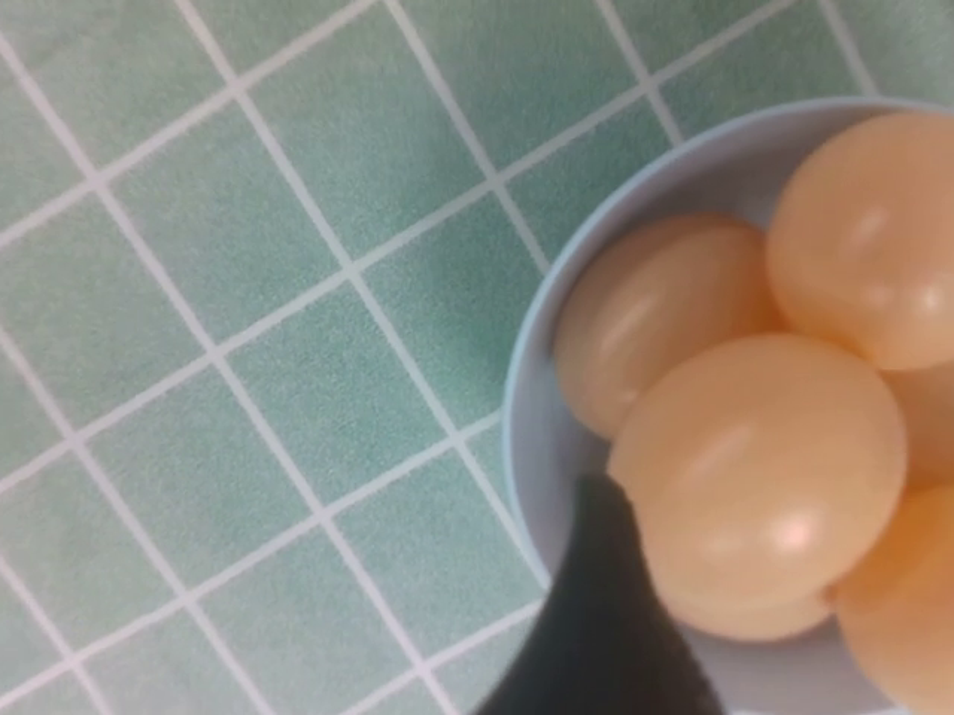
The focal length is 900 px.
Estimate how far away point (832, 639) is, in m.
0.192
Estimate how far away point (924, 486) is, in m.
0.162
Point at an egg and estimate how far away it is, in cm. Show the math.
Location: (862, 224)
Edges: (860, 124), (860, 353)
Apparent size = 353 − 124 = 229 px
Actual size ≈ 3.7 cm
Depth = focal length × actual size ÷ apparent size = 900 × 3.7 ÷ 229 = 14.5 cm
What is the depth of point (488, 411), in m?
0.218
